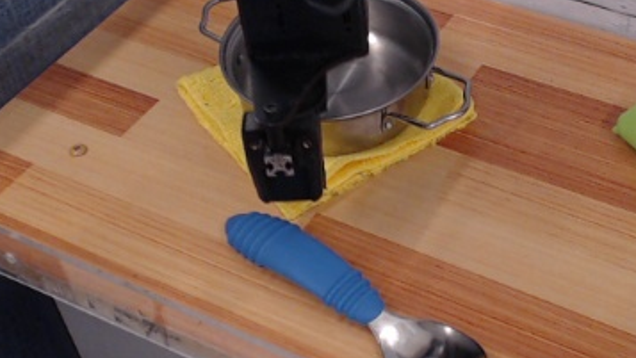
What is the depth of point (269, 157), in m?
0.405
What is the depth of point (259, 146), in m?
0.412
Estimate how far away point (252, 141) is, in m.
0.410
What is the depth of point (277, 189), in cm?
44.3
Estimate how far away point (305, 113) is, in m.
0.412
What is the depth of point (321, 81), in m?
0.482
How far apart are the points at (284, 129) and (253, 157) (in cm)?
2.0
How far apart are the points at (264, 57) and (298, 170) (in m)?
0.049
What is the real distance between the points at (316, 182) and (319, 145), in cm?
2.1
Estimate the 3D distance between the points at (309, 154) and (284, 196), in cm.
3.7
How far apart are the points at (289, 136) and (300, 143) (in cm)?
0.5
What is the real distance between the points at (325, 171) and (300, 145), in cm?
2.3
